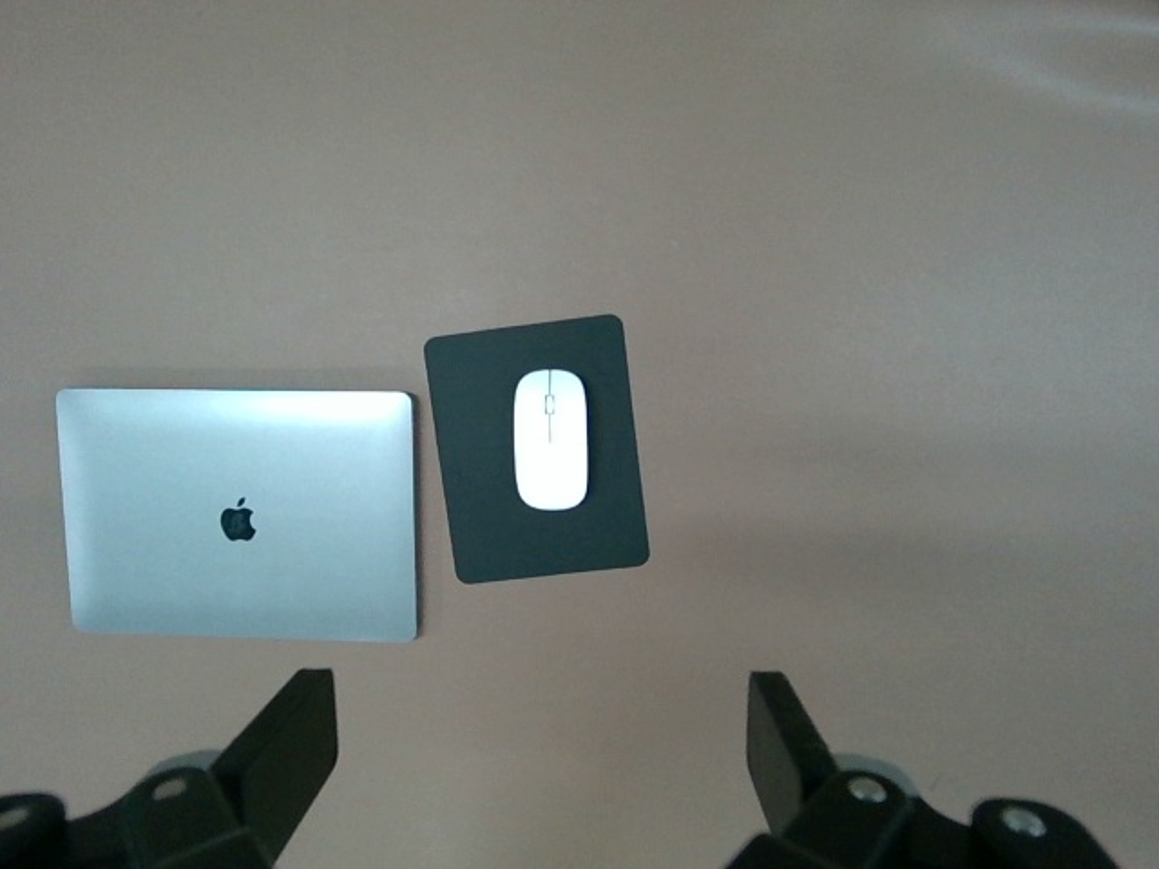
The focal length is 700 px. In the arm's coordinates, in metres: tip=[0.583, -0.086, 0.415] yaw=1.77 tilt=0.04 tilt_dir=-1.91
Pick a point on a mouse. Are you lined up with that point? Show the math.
Mouse: at (549, 417)
Where the gripper would land: (592, 484)
Offset right in the picture ≈ -0.033 m
Offset up in the picture ≈ 0.056 m
Picture right, in the arm's axes = (cos(yaw), sin(yaw)) = (cos(1.77), sin(1.77)) = (-0.198, 0.980)
Picture up, in the arm's axes = (-sin(yaw), cos(yaw)) = (-0.980, -0.198)
Move = offset right · picture right + offset up · picture up = -0.033 · (-0.198, 0.980) + 0.056 · (-0.980, -0.198) = (-0.048, -0.043) m
Target = tip + move = (0.583, -0.086) + (-0.048, -0.043) = (0.535, -0.129) m
Distance to move = √((-0.048)² + (-0.043)²) = 0.064 m
Lined up (within 0.02 m)? 0.064 ≥ 0.02, so no
